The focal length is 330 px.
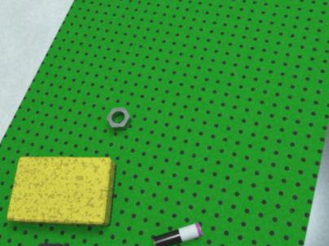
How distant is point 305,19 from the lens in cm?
44.2

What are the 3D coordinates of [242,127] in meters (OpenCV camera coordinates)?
(0.091, 0.005, 0.394)

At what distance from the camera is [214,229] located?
0.352m

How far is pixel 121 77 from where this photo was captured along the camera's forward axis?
0.447 metres

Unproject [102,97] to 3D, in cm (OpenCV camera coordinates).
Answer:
(-8.2, -3.3, 43.8)

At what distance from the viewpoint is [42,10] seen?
0.519m

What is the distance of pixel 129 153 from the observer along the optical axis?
0.401 meters

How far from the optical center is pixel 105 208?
35.2 cm

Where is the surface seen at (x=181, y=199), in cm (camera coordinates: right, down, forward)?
(1.8, 8.7, 36.9)

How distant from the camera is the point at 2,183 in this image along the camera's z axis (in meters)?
0.409

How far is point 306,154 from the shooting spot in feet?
1.216

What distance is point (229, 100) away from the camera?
16.16 inches
